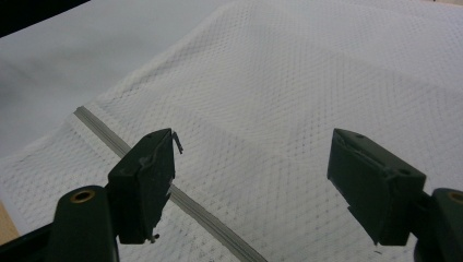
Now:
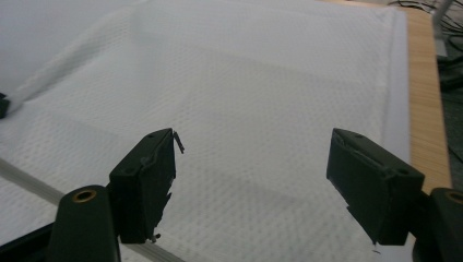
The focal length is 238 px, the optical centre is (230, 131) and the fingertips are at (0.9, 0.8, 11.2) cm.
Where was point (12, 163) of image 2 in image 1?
[124, 140]
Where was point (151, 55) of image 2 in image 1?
[266, 53]
